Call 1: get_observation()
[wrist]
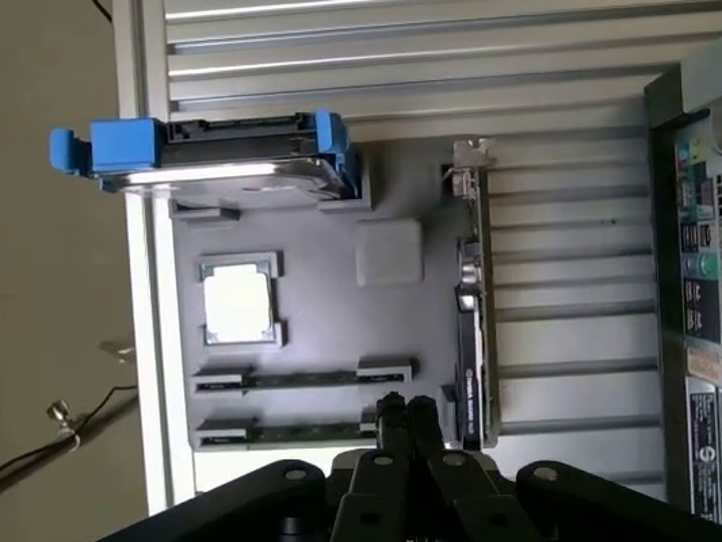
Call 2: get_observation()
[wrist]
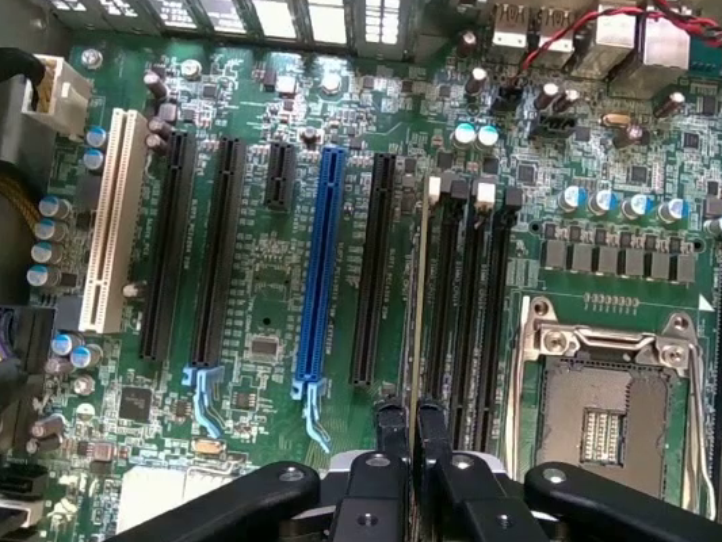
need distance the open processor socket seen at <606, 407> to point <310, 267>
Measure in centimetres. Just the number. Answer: 13
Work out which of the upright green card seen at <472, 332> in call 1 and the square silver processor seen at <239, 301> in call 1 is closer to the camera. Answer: upright green card
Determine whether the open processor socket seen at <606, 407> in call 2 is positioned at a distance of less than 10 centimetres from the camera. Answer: No.
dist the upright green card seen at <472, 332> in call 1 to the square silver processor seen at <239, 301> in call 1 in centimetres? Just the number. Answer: 15
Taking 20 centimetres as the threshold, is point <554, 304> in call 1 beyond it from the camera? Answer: Yes.
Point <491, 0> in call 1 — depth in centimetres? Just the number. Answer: 36
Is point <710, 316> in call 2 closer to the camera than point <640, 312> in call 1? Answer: Yes.
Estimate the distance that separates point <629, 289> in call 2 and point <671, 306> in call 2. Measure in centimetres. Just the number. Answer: 2
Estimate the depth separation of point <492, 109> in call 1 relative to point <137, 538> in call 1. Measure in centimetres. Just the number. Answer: 28
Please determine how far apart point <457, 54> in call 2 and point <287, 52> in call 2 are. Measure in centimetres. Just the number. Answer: 7
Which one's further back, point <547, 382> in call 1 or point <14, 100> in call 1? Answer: point <14, 100> in call 1
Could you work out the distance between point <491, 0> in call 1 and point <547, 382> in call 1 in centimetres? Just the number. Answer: 26
